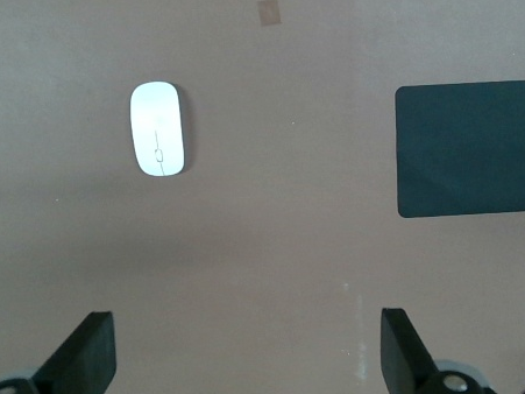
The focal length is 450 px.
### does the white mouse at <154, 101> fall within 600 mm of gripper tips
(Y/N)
Y

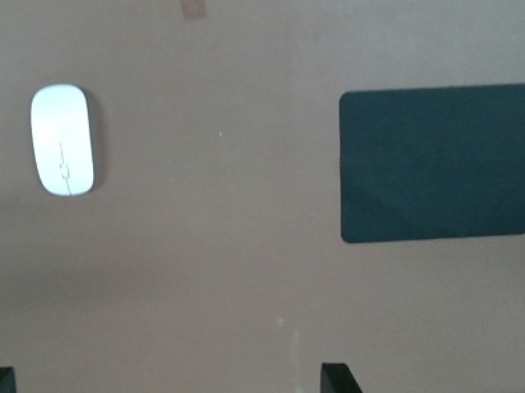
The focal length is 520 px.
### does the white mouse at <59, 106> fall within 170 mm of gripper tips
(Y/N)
N

